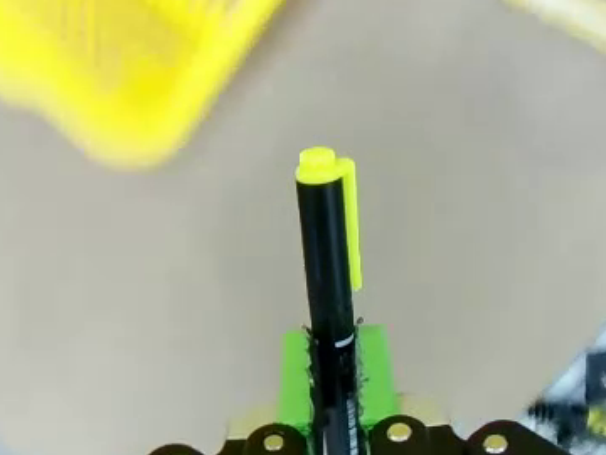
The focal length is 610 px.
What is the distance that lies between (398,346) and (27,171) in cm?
31.8

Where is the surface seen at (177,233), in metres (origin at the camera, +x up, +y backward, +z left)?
(-0.005, -0.446, 0.093)

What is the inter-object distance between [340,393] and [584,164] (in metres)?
0.336

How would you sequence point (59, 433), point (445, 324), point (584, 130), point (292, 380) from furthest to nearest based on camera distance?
point (59, 433) → point (445, 324) → point (584, 130) → point (292, 380)

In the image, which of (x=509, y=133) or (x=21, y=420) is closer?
(x=509, y=133)

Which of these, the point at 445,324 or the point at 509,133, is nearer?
the point at 509,133

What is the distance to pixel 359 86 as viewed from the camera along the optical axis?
40.3 centimetres

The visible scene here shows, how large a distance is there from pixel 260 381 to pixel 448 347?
150mm

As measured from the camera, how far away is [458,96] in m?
0.398

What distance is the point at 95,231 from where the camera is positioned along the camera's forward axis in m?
0.452

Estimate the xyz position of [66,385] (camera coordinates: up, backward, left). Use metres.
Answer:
(-0.141, -0.499, 0.207)

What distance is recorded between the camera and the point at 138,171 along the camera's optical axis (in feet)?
1.425

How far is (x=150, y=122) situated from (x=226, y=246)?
22.1cm

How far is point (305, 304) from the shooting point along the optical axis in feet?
1.483

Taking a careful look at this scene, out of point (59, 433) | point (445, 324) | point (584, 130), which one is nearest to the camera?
point (584, 130)

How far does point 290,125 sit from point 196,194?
0.281 ft

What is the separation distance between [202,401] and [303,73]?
0.276 metres

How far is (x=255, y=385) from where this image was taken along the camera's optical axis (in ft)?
1.565

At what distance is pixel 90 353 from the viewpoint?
0.486 m

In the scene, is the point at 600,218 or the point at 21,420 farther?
the point at 21,420

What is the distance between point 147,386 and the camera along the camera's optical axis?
1.604ft

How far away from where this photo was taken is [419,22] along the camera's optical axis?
38.6 centimetres

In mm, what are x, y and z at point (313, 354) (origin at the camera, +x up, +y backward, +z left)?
(-29, -139, -3)
